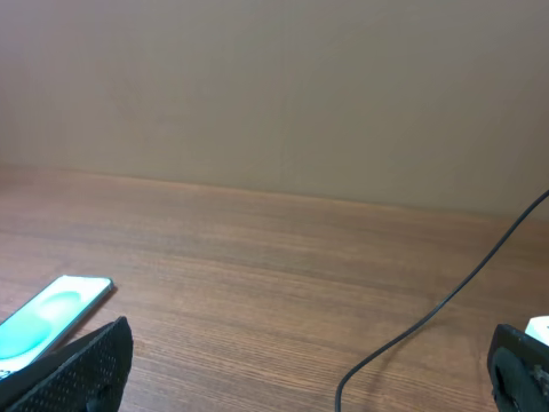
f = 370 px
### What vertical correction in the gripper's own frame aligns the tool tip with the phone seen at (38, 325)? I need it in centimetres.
Move 17.8 cm down.

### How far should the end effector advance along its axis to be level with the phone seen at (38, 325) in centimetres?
Approximately 19.6 cm.

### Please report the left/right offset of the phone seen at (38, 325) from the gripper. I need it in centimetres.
Probably 26.0 cm left.

